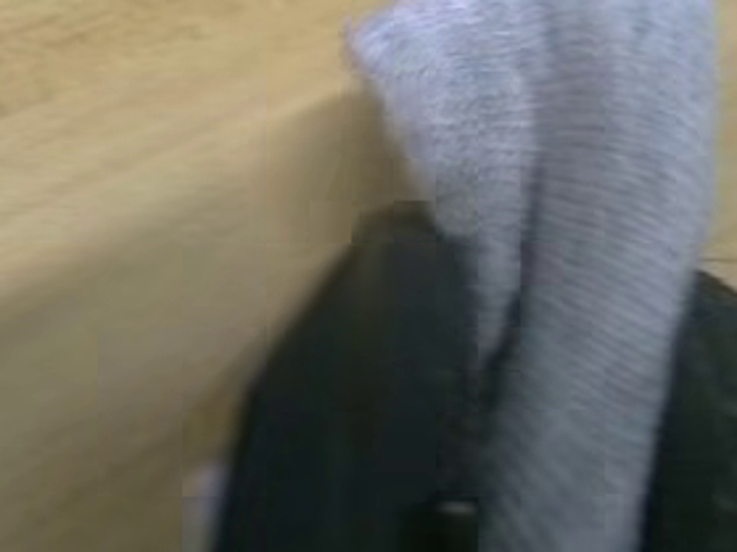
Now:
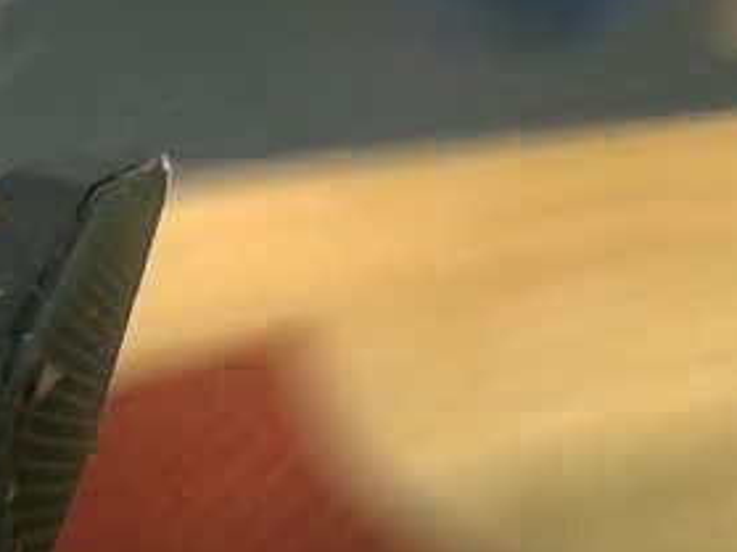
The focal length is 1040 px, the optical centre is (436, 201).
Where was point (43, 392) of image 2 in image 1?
on the gripper
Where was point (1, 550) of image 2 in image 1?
on the gripper
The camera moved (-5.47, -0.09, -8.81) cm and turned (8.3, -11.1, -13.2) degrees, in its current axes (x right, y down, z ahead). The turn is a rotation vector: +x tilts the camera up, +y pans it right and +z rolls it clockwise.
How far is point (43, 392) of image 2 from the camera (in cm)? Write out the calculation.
Same point in image 1: it moves with the camera, so can't triangulate
Estimated depth ≈ 6.8 cm
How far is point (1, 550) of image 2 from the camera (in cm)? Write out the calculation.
Same point in image 1: it moves with the camera, so can't triangulate
Estimated depth ≈ 6.5 cm
